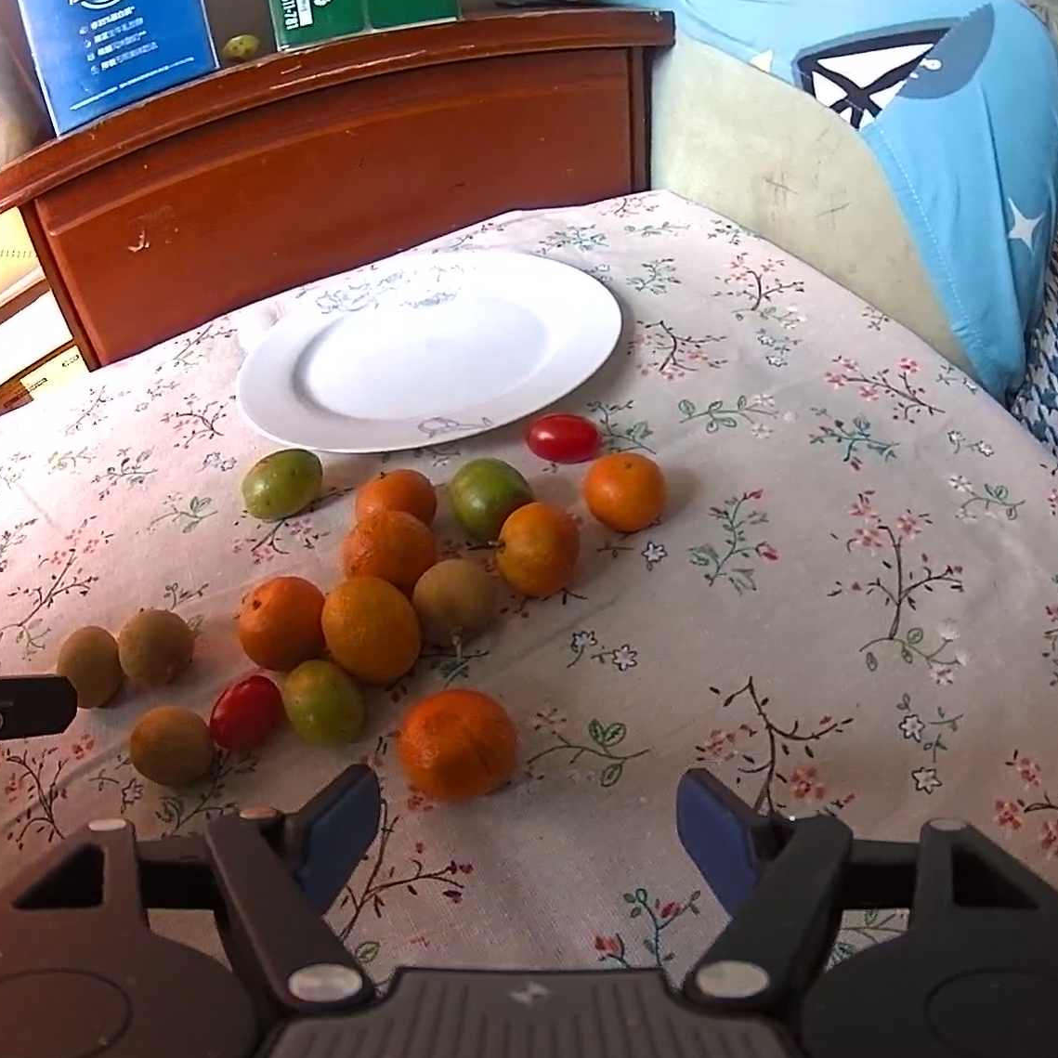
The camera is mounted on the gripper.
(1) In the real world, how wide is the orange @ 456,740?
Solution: That'd be about 3 cm.
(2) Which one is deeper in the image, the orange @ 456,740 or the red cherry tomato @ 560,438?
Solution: The red cherry tomato, I'd say.
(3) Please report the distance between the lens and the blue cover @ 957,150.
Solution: 23 cm.
